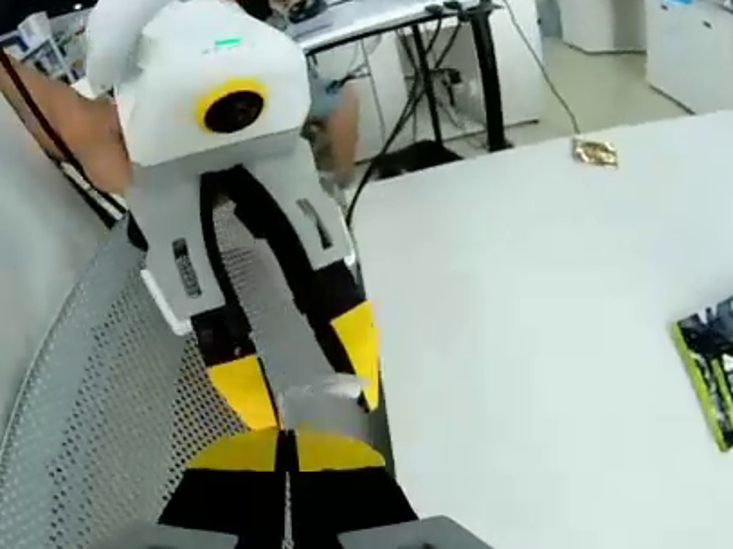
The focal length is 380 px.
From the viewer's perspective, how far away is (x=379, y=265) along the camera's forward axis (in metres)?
0.350

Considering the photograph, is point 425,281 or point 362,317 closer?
point 362,317

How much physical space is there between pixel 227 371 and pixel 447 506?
0.158 m

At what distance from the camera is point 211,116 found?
4.55 inches

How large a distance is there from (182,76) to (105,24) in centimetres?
4.2

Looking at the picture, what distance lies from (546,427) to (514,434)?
23 mm

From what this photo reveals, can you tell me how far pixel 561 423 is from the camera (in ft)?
0.706

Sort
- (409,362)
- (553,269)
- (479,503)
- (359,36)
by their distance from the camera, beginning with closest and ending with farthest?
1. (479,503)
2. (409,362)
3. (553,269)
4. (359,36)

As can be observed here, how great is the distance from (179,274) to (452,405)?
192 mm

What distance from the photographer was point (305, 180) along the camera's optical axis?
0.171 m

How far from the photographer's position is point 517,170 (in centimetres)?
41.0

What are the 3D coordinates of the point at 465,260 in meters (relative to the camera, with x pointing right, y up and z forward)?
(0.089, 0.012, 0.332)

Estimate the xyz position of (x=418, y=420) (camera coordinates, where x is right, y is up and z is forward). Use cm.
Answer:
(3.8, -9.6, 24.0)

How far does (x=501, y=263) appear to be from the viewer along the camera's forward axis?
321mm

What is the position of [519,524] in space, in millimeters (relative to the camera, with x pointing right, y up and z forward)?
(99, -145, 177)

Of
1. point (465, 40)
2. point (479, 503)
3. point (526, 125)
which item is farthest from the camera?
point (526, 125)

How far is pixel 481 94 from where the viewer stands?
1770 mm

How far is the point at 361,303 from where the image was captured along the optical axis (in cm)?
16.8

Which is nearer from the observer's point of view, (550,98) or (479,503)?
(479,503)

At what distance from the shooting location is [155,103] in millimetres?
102

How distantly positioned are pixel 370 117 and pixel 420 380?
170.3 centimetres

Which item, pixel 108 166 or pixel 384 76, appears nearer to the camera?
pixel 108 166

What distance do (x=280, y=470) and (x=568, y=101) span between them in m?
2.600
